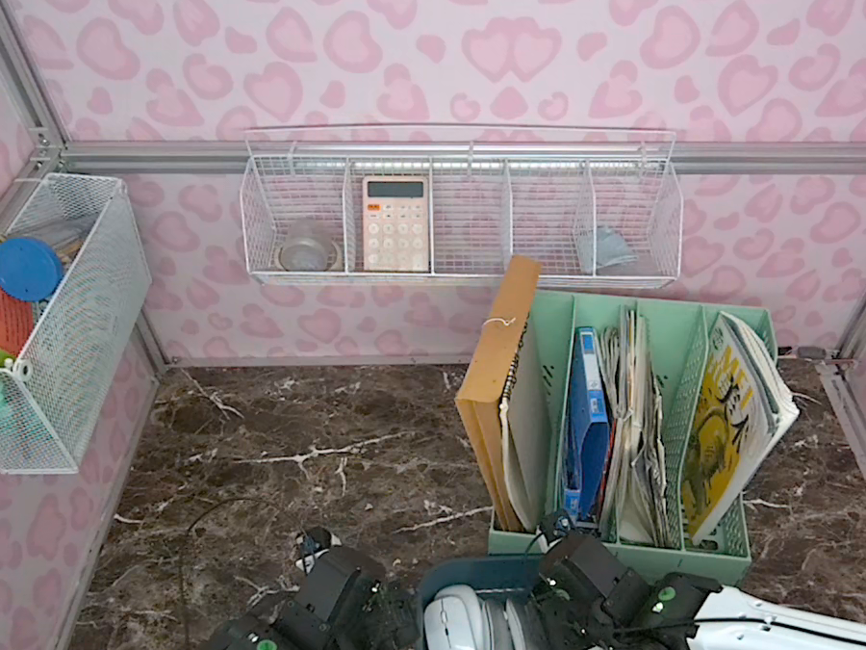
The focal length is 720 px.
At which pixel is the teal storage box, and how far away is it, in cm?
(484, 571), 95.1 cm
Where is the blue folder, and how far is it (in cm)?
(586, 488), 97.4 cm
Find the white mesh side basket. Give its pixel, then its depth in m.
(36, 410), 0.737 m
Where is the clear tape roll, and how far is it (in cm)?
(293, 253), 98.5 cm
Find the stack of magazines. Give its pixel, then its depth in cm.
(637, 395), 89.4 cm
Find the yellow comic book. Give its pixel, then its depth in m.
(751, 401), 0.844 m
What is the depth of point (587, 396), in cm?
88.1
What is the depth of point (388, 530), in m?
1.024
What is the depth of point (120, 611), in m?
0.949
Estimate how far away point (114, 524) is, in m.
1.037
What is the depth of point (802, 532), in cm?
101.4
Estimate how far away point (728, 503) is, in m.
0.936
